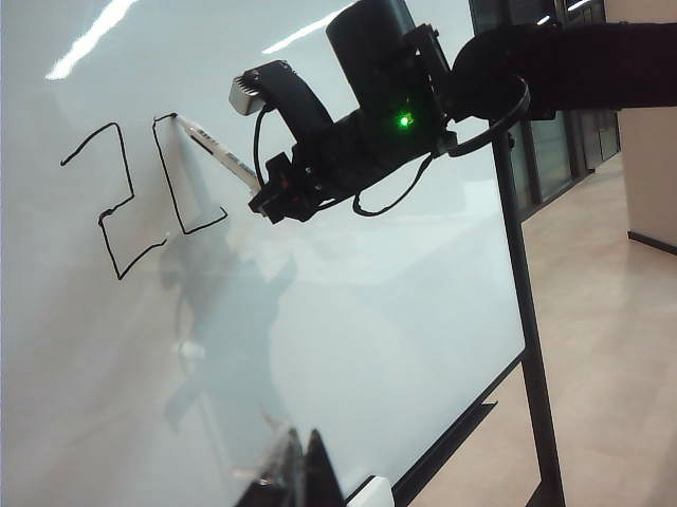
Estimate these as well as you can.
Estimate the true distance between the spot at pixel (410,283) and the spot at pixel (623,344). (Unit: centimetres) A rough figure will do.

177

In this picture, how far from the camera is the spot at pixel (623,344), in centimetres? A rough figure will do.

209

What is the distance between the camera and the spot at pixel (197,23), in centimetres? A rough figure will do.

49

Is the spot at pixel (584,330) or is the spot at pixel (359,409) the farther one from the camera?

spot at pixel (584,330)

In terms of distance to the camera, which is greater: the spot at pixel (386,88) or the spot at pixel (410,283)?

spot at pixel (410,283)

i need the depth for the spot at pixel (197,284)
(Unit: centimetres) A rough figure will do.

50

